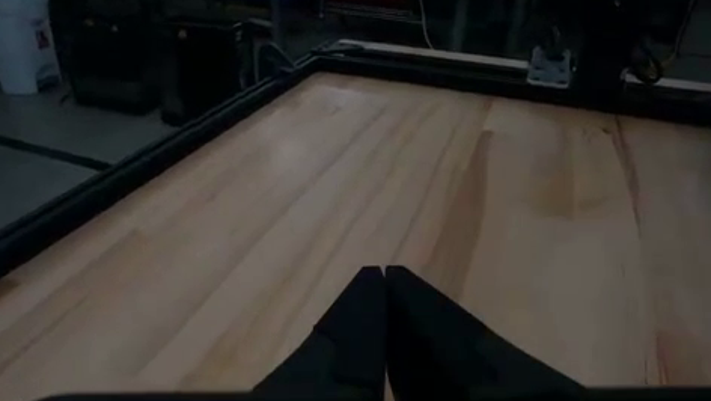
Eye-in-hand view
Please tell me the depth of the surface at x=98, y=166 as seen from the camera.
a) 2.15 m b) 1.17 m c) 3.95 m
a
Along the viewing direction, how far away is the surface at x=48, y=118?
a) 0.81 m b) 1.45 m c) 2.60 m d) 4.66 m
c
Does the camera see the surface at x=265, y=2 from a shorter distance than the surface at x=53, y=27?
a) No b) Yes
a
